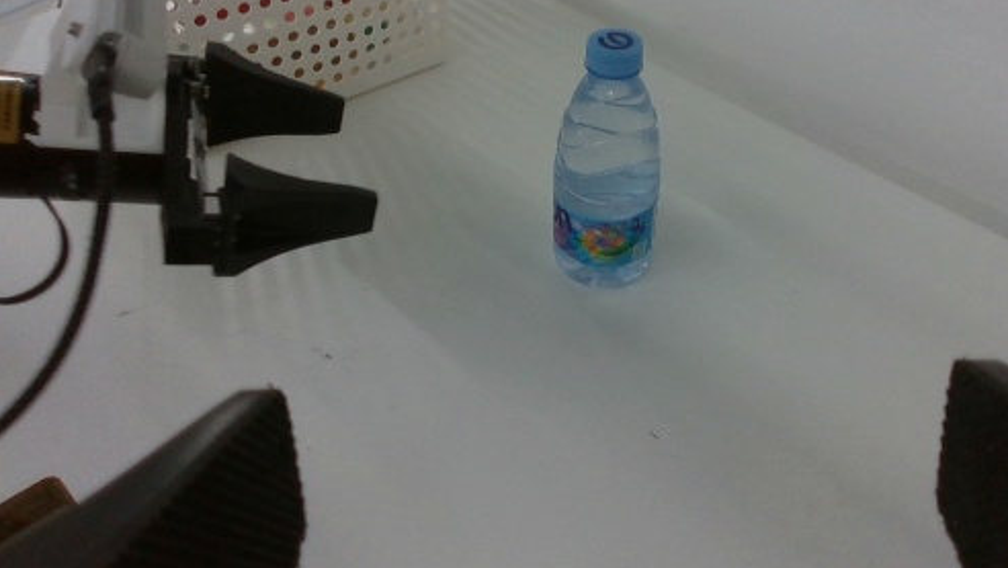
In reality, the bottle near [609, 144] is 6 cm wide.
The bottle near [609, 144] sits 52 cm from the camera.
